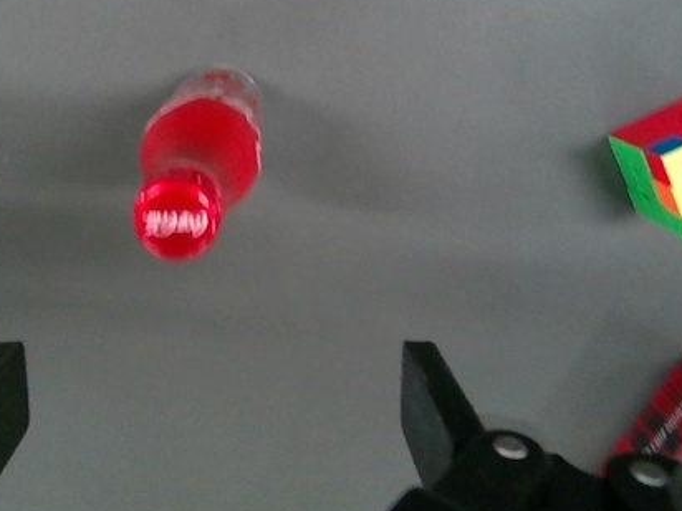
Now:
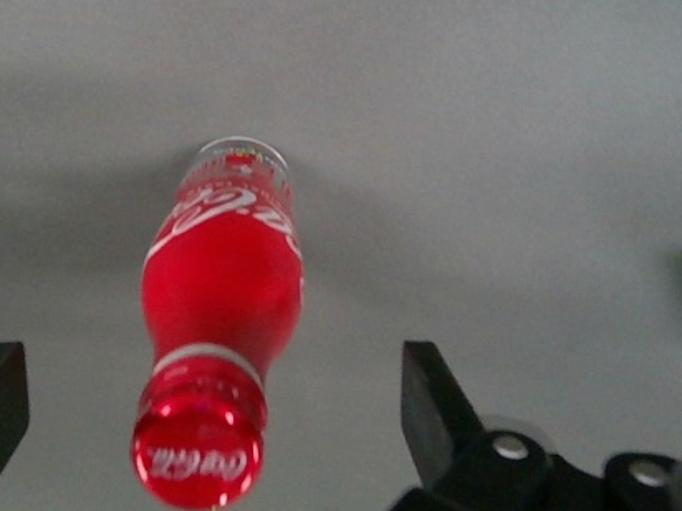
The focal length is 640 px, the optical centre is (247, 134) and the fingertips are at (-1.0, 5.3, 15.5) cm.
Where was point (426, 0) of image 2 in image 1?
out of view
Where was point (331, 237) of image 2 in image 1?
[295, 146]
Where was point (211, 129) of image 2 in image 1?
[194, 60]
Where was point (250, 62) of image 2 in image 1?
[224, 3]
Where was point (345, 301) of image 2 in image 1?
[310, 201]
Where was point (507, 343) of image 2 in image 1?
[448, 230]
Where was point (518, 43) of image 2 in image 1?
out of view
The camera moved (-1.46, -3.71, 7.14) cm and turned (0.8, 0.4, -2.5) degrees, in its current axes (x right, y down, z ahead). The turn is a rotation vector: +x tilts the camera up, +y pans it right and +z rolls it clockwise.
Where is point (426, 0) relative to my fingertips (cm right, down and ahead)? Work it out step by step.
Match in image 1: out of view, so can't triangulate
Estimated depth ≈ 29.3 cm
Right of the camera = (x - centre x) * depth / focal length = (426 - 247) * 29.3 / 640 = 8.2 cm
Down from the camera = (y - centre y) * depth / focal length = (0 - 134) * 29.3 / 640 = -6.1 cm
Offset = (right, down, depth) - fingertips = (8.2, -6.1, 29.3) - (-1.0, 5.3, 15.5) = (9.2, -11.4, 13.8) cm
Would closing now pinch that exact spot? no
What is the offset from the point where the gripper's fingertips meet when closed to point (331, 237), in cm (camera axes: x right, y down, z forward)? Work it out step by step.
Match in image 1: (295, 146)
Lens distortion: small
With the camera's turn undone = (295, 146) rotated by (-0.8, -0.4, 2.5) degrees = (290, 157)
Shift in y = 157 - 237 = -80 px
Pixels from centre = 157 - 134 = 23 px
Depth = (focal length * move down - pixels from centre * move ahead) / shift = (640 * (-3.71) - 23 * 7.14) / (-80) = (-2374.4 - 164.22) / (-80) = -2538.62 / (-80) = 31.7 cm
Right of the camera = (x - centre x) * depth / focal length = (331 - 247) * 31.7 / 640 = 4.2 cm
Down from the camera = (y - centre y) * depth / focal length = (237 - 134) * 31.7 / 640 = 5.1 cm
Offset = (right, down, depth) - fingertips = (4.2, 5.1, 31.7) - (-1.0, 5.3, 15.5) = (5.2, -0.2, 16.2) cm
Would closing now pinch that exact spot? no
